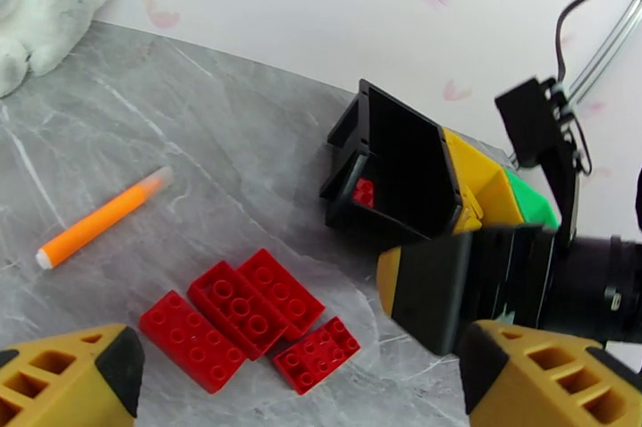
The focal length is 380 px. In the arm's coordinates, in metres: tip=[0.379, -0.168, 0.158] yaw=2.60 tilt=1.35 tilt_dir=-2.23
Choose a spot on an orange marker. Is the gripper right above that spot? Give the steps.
Orange marker: at (98, 218)
Going straight down, the gripper lands at: (189, 411)
Error right in the image ≈ -0.088 m
Error up in the image ≈ 0.111 m
Image right, in the arm's axes = (cos(yaw), sin(yaw)) = (cos(2.60), sin(2.60)) = (-0.857, 0.516)
Image up, in the arm's axes = (-sin(yaw), cos(yaw)) = (-0.516, -0.857)
Move = error right × image right + error up × image up = -0.088 × (-0.857, 0.516) + 0.111 × (-0.516, -0.857) = (0.018, -0.141) m
Target = tip + move = (0.379, -0.168) + (0.018, -0.141) = (0.397, -0.309) m
Length of the move = √(0.018² + (-0.141)²) = 0.142 m
Lined up (within 0.02 m)? 0.142 ≥ 0.02, so no
